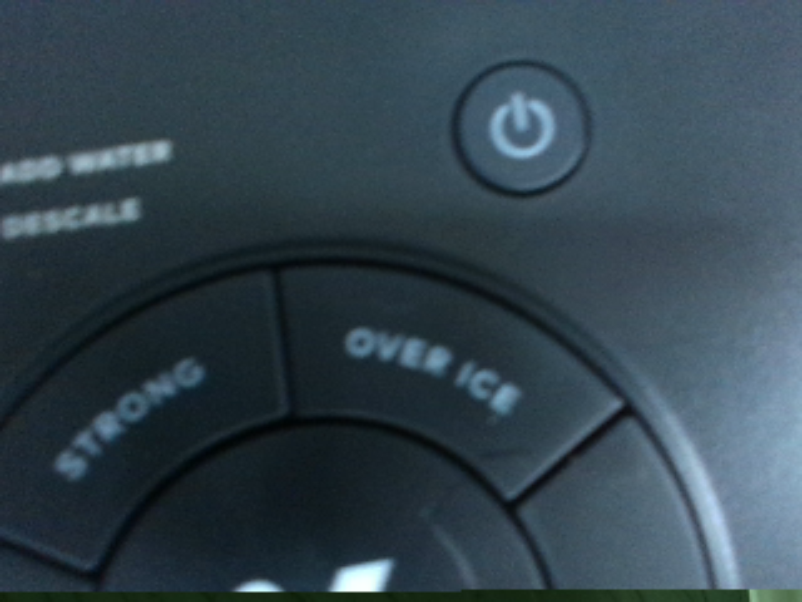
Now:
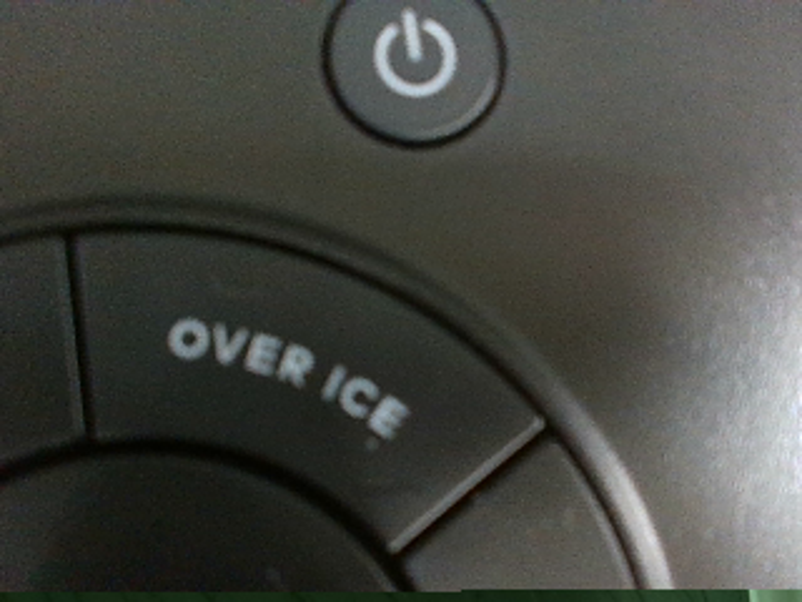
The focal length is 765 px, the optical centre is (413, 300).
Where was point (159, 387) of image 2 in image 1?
[340, 377]
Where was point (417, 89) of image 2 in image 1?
[522, 152]
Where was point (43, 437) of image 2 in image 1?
[261, 413]
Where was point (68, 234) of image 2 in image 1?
[273, 267]
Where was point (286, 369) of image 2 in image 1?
[430, 364]
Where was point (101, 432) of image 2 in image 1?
[301, 411]
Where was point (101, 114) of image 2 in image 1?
[291, 177]
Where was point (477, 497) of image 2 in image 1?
[573, 459]
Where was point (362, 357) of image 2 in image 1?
[487, 354]
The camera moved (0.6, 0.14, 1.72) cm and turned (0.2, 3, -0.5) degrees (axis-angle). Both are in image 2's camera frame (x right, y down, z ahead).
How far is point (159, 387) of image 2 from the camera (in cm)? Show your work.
In image 1: (340, 377)
Lens distortion: small
With the camera's turn undone = (340, 377) rotated by (-0.2, -3, 0.5) degrees = (299, 379)
Disparity in x = 299 - 159 = 140 px
Pixels from centre = 299 - 413 = -114 px
Depth = (focal length · move right - pixels from centre · move ahead) / disparity = (765 · 0.6 - (-114) · 1.72) / 140 = (459 - (-196.08)) / 140 = 655.08 / 140 = 4.7 cm
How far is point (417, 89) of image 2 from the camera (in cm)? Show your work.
In image 1: (522, 152)
Lens distortion: small
With the camera's turn undone = (522, 152) rotated by (-0.2, -3, 0.5) degrees = (483, 156)
Disparity in y = 156 - 89 = 67 px
Pixels from centre = 156 - 300 = -144 px
Depth = (focal length · move down - pixels from centre · move ahead) / disparity = (765 · 0.14 - (-144) · 1.72) / 67 = (107.1 - (-247.68)) / 67 = 354.78 / 67 = 5.3 cm
